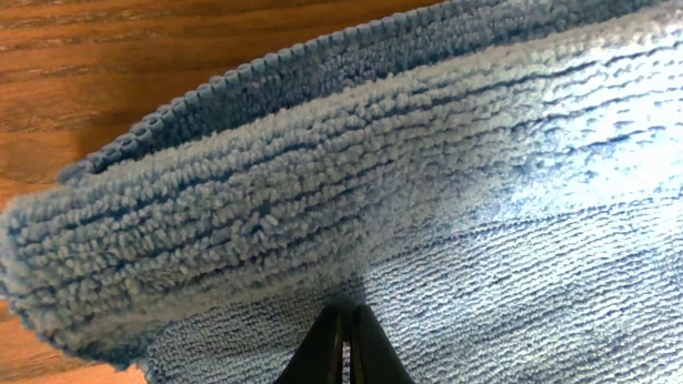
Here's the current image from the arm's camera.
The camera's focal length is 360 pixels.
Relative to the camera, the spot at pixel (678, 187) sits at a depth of ten centimetres.
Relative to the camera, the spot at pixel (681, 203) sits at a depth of ten centimetres.
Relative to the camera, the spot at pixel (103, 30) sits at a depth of eight centimetres.
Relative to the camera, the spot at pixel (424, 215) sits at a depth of nine centimetres.
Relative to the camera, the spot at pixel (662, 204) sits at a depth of ten centimetres.
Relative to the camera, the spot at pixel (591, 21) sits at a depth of nine centimetres.
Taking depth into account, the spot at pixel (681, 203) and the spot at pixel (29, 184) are seventeen centimetres apart.
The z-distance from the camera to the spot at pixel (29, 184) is nine centimetres.
